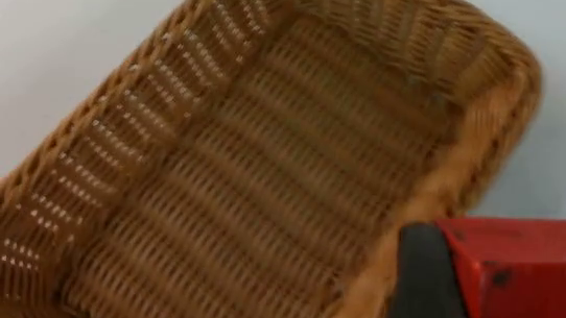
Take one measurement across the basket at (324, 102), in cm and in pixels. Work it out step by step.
True size ≈ 19.0 cm
Opposite edges: (131, 55), (385, 304)
Size in pixels = √((385 - 131)² + (304 - 55)²) = 356 px
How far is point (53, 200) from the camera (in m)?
0.341
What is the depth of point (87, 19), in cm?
43.8
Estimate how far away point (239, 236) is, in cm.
36.2
